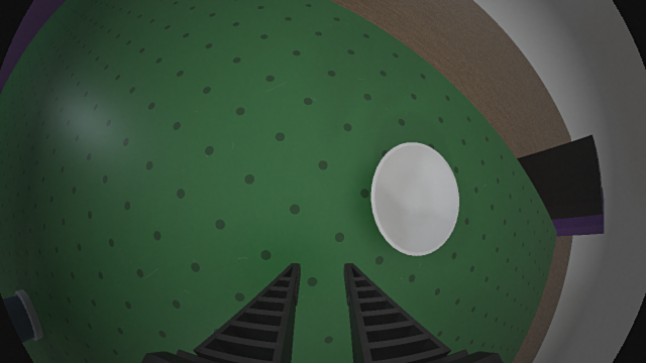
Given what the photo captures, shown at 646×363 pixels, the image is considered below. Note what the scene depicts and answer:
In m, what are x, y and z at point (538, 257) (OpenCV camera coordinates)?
(0.445, 0.157, 0.255)

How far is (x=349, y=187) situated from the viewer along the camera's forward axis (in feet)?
0.614

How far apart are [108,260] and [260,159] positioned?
194 millimetres

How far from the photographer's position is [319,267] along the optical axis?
0.170m

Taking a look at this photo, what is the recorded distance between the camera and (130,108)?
15.0 cm

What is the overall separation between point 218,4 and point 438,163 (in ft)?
1.112

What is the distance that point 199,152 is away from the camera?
0.163 metres

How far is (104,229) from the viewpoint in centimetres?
12.7

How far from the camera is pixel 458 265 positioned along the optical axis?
20.2 centimetres

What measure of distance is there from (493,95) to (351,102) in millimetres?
2195

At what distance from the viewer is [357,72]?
21.1 centimetres

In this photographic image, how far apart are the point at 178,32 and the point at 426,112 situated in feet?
1.059

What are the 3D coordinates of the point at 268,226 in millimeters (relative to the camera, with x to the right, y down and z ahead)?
(-44, 37, 167)

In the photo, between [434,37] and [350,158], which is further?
[434,37]

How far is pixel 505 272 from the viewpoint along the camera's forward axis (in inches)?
8.73

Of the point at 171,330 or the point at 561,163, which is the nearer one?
the point at 171,330

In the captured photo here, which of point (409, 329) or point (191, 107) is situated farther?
point (191, 107)
